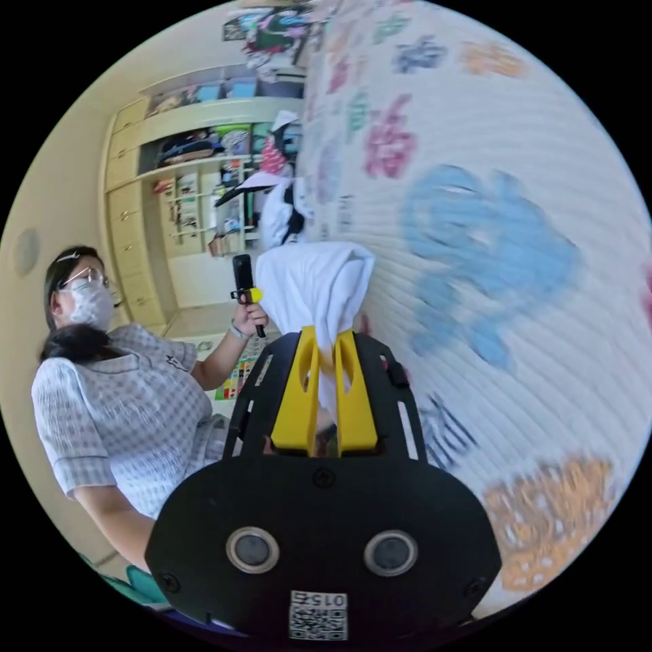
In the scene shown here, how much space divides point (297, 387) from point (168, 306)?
10.219ft

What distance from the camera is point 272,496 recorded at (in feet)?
0.128

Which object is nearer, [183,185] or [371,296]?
[371,296]

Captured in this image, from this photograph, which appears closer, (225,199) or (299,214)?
(299,214)

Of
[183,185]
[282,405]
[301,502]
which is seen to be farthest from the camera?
[183,185]

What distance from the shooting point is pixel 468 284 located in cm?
9.5

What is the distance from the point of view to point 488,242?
0.076 meters

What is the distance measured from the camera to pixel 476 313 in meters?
0.093

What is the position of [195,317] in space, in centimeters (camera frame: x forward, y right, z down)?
(231.5, -187.1, -19.7)

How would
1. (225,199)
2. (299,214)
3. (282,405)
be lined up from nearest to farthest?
(282,405)
(299,214)
(225,199)

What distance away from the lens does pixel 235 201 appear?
1.646m

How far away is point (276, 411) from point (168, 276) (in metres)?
3.126

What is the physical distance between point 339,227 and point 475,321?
0.248m

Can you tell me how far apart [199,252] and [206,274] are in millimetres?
324

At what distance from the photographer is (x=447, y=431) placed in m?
0.117

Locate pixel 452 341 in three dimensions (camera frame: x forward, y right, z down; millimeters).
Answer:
(112, 83, 7)

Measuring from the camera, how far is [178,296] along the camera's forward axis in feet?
7.659

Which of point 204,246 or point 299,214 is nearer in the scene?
point 299,214

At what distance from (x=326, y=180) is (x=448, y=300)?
0.338 metres

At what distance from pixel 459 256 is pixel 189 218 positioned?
281.0cm

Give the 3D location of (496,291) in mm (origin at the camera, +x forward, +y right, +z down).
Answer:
(78, 90, -22)

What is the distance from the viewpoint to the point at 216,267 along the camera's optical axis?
2.285 m

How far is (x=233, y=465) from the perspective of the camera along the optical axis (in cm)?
4.5
